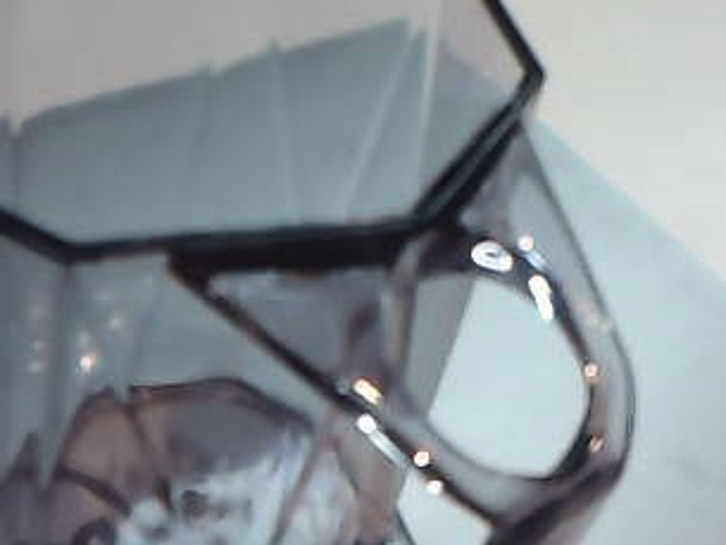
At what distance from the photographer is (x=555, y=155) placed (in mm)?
281

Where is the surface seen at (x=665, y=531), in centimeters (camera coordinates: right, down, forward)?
(5.8, 5.0, 20.3)

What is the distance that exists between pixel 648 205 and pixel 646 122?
0.134 ft

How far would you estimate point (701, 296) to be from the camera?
0.820ft

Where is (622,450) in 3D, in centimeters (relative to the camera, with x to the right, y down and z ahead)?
(5.2, 3.6, 21.3)

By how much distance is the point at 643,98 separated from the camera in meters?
0.341

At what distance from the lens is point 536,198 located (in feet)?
0.871

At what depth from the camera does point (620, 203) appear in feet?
0.886

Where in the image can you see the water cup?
(184, 284)

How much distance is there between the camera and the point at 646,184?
0.310 m

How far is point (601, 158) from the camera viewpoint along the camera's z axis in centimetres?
31.7

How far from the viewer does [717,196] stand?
1.019ft
